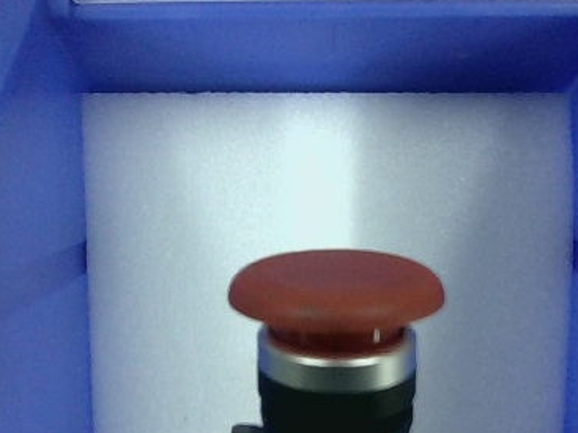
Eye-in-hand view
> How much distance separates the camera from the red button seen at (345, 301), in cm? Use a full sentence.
In camera coordinates, the red button seen at (345, 301) has a depth of 12.9 centimetres.
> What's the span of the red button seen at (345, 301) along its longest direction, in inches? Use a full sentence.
The true length of the red button seen at (345, 301), not its pixel size, is 1.6 inches.
